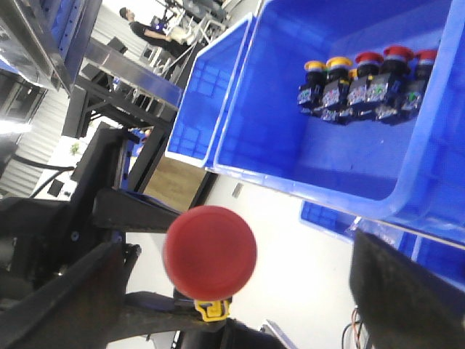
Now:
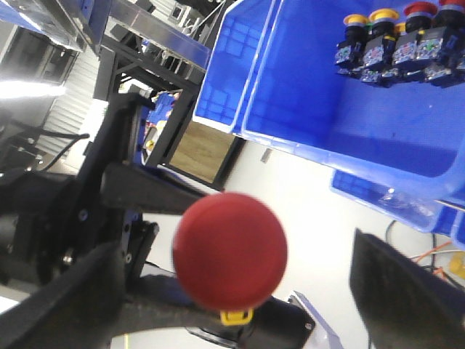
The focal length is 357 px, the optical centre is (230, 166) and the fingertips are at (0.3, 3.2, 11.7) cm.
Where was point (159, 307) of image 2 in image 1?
[145, 314]
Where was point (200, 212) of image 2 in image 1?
[186, 221]
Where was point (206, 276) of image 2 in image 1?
[190, 272]
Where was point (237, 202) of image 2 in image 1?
[216, 213]
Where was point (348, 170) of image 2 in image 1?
[311, 197]
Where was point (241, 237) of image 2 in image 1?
[217, 241]
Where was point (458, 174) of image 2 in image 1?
[399, 196]
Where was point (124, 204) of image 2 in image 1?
[114, 224]
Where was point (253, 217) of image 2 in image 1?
[229, 223]
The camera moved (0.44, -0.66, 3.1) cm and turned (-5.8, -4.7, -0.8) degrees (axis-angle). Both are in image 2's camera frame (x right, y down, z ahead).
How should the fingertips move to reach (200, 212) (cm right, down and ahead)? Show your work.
In image 1: (186, 221)
Lens distortion: small
Without the rotation = (186, 221) rotated by (5.8, 4.7, 0.8) degrees = (215, 184)
Disparity in y = 184 - 212 = -28 px
Pixels from centre = 184 - 166 = 18 px
Depth = (focal length × move down - pixels from centre × move ahead) / disparity = (357 × (-0.66) - 18 × 3.1) / (-28) = (-235.62 - 55.8) / (-28) = -291.42 / (-28) = 10.4 cm
Right of the camera = (x - centre x) × depth / focal length = (200 - 230) × 10.4 / 357 = -0.9 cm
Down from the camera = (y - centre y) × depth / focal length = (212 - 166) × 10.4 / 357 = 1.3 cm
Offset = (right, down, depth) - fingertips = (-0.9, 1.3, 10.4) - (0.3, 3.2, 11.7) = (-1.2, -1.9, -1.3) cm
Would closing now pinch that exact spot? no
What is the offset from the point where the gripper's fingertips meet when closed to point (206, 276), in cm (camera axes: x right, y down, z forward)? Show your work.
In image 1: (190, 272)
Lens distortion: small
Without the rotation = (190, 272) rotated by (5.8, 4.7, 0.8) degrees = (219, 233)
Disparity in y = 233 - 276 = -43 px
Pixels from centre = 233 - 166 = 67 px
Depth = (focal length × move down - pixels from centre × move ahead) / disparity = (357 × (-0.66) - 67 × 3.1) / (-43) = (-235.62 - 207.7) / (-43) = -443.32 / (-43) = 10.3 cm
Right of the camera = (x - centre x) × depth / focal length = (206 - 230) × 10.3 / 357 = -0.7 cm
Down from the camera = (y - centre y) × depth / focal length = (276 - 166) × 10.3 / 357 = 3.2 cm
Offset = (right, down, depth) - fingertips = (-0.7, 3.2, 10.3) - (0.3, 3.2, 11.7) = (-1.0, 0.0, -1.4) cm
Would closing now pinch that exact spot? yes
